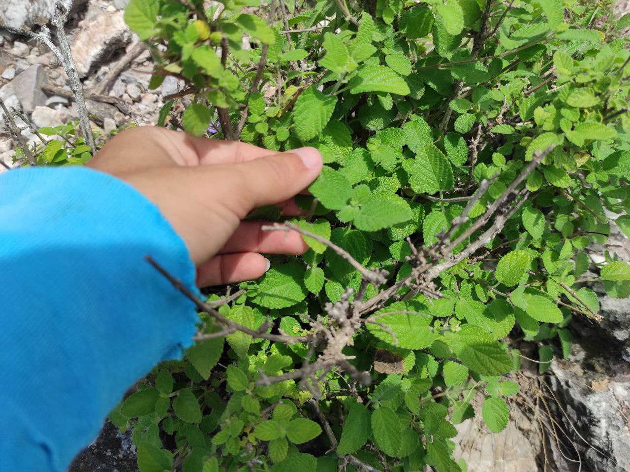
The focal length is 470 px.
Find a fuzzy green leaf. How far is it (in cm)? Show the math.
Position in the image: (378, 81)
Endpoints: (350, 79), (406, 83)
Size in pixels = √((406 - 350)² + (83 - 79)²) = 56 px
Physical size ≈ 4.0 cm
Distance from the camera = focal length × physical size / size in pixels = 470 × 4.0 / 56 = 33.6 cm
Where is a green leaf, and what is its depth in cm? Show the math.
Position in the image: (403, 327)
Endpoints: (366, 323), (436, 335)
Size in pixels = √((436 - 366)² + (335 - 323)²) = 71 px
Physical size ≈ 5.1 cm
Distance from the camera = focal length × physical size / size in pixels = 470 × 5.1 / 71 = 33.8 cm
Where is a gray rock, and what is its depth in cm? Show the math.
Position in the image: (99, 40)
Endpoints: (76, 63), (122, 12)
Size in pixels = √((122 - 76)² + (63 - 12)²) = 69 px
Physical size ≈ 10.5 cm
Distance from the camera = focal length × physical size / size in pixels = 470 × 10.5 / 69 = 71.5 cm
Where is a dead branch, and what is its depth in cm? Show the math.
Position in the image: (334, 247)
Endpoints: (265, 225), (386, 280)
Size in pixels = √((386 - 265)² + (280 - 225)²) = 133 px
Physical size ≈ 7.3 cm
Distance from the camera = focal length × physical size / size in pixels = 470 × 7.3 / 133 = 25.8 cm
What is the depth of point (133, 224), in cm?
26.3
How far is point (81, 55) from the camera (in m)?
0.699
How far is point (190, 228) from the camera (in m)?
0.290
